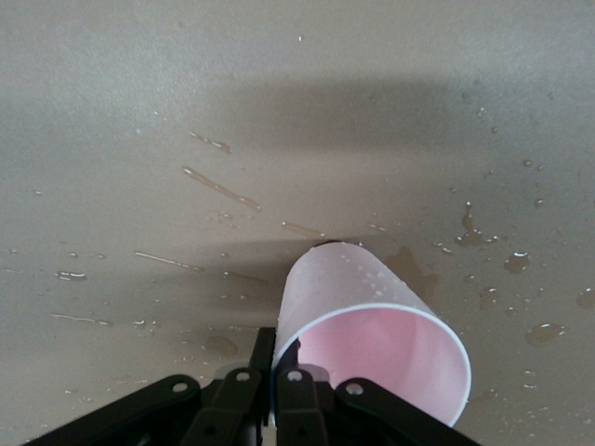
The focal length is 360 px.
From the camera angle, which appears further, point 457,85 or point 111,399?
point 111,399

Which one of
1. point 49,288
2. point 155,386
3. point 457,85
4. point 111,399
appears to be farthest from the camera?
point 111,399

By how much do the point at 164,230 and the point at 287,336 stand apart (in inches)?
4.11

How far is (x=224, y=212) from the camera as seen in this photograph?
0.633ft

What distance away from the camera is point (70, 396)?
9.01 inches

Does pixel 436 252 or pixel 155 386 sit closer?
pixel 155 386

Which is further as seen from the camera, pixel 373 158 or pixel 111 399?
pixel 111 399

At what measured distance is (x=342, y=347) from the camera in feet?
0.655

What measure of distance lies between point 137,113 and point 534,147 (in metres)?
0.204

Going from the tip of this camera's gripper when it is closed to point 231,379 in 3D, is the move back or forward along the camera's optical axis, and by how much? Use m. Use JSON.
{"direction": "back", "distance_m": 0.048}

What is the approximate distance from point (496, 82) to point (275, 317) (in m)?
0.173

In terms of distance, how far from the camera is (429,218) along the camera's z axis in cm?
20.0

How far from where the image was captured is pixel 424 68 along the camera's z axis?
0.174 m

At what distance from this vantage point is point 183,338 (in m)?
0.218

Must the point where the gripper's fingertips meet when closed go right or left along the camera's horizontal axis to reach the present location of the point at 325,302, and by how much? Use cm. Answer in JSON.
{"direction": "right", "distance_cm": 1.9}

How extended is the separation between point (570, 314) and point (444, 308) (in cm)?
8.3

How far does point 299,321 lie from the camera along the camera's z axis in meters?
0.125

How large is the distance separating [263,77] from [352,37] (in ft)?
0.150

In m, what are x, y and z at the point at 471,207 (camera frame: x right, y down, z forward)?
(0.095, -0.011, 0.199)

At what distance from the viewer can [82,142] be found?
0.583ft

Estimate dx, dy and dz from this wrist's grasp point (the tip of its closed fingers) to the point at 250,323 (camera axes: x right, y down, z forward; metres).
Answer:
(-0.020, -0.004, 0.053)

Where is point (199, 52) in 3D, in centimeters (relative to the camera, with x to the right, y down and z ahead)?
(-4.7, -8.1, 16.7)

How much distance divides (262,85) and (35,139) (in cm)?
11.5

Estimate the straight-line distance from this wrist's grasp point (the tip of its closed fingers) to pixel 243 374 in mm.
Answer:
49

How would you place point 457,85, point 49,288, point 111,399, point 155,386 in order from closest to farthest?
point 155,386
point 457,85
point 49,288
point 111,399

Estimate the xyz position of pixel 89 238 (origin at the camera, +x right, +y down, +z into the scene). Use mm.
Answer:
(-114, 6, 194)

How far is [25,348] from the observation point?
0.215 metres
